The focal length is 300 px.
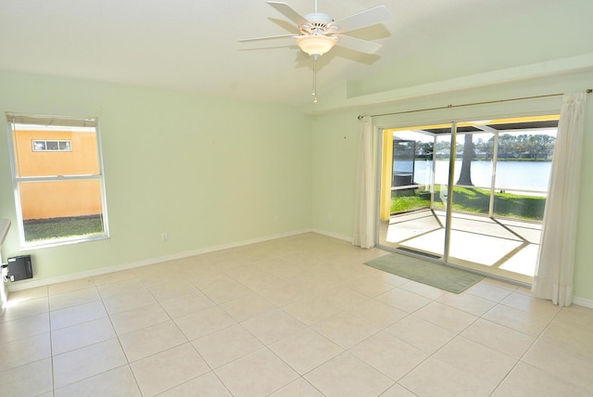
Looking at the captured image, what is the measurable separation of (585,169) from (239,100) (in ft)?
15.4

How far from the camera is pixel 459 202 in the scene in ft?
14.4

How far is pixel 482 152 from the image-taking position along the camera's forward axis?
425cm

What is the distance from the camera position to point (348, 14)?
3119 mm

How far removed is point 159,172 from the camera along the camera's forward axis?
4.45 metres

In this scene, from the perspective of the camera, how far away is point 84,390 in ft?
6.71

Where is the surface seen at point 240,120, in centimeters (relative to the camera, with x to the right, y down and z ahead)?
(-98, -137, 519)

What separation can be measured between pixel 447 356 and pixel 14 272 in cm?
473

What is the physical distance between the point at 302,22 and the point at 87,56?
266cm

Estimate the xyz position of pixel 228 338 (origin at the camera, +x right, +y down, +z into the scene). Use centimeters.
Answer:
(-61, 124, 264)

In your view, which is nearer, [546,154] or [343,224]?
[546,154]

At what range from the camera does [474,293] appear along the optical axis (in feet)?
11.5

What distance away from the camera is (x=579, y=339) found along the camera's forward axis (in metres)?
2.58

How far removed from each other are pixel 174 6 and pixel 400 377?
358cm

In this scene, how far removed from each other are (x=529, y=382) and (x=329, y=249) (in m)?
3.36

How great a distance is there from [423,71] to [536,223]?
2.68 meters

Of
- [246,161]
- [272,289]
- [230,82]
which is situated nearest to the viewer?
[272,289]

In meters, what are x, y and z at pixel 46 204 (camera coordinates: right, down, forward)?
(-3.19, 0.08, 3.79)

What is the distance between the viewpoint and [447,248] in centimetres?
436

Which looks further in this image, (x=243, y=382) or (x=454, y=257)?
(x=454, y=257)

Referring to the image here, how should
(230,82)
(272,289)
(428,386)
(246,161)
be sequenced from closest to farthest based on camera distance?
(428,386), (272,289), (230,82), (246,161)

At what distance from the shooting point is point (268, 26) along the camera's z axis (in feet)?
10.3
